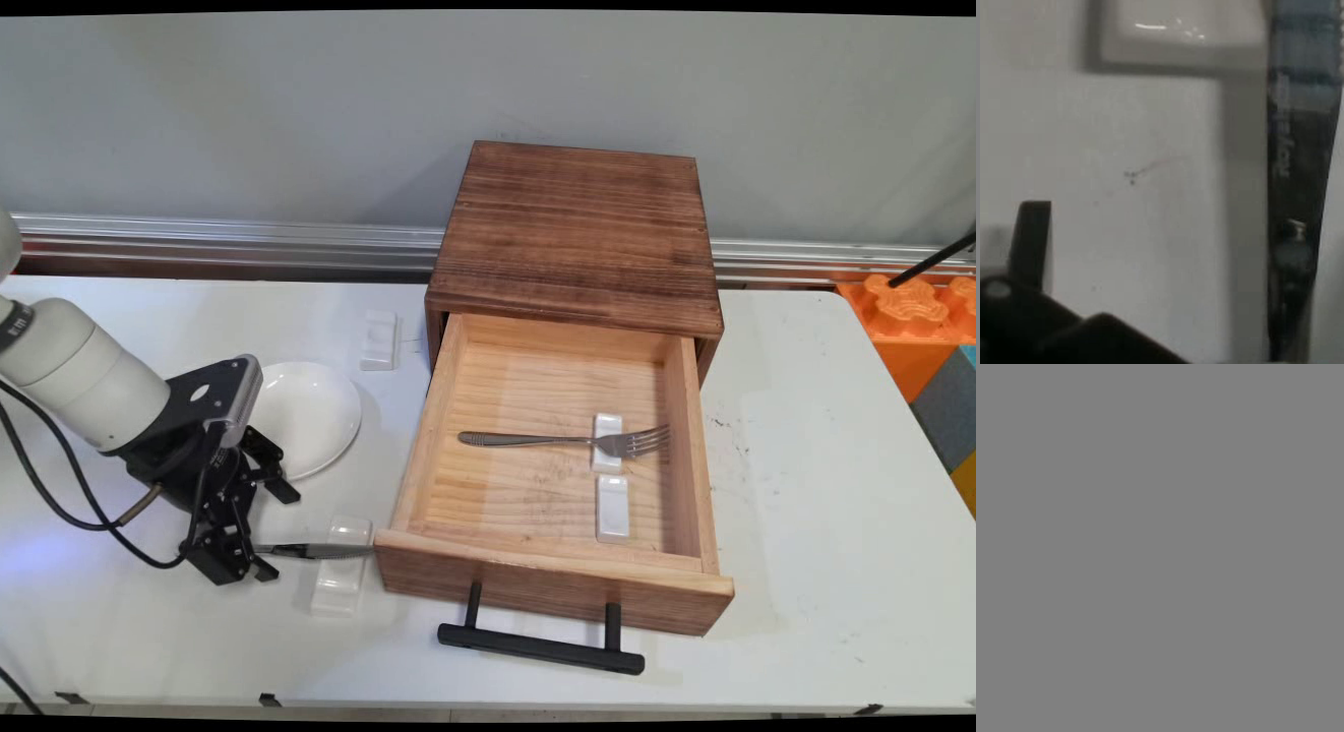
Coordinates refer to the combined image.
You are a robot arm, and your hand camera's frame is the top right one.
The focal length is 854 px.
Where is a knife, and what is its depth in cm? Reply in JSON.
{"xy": [1304, 159], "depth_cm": 20.3}
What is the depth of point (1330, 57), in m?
0.200
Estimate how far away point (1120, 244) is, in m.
0.205
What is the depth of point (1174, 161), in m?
0.210
